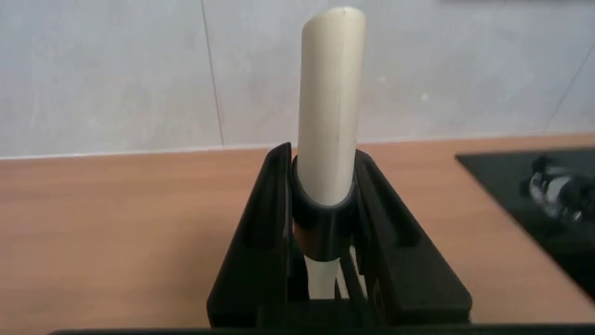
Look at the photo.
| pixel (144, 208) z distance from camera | 20.1in. |
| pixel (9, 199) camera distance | 20.0in. |
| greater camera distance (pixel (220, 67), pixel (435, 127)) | Pixel (435, 127). |
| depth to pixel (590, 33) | 24.0in. |
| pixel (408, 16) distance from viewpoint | 23.4in. |
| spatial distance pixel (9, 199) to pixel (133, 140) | 9.4in. |
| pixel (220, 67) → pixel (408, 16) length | 15.3in. |
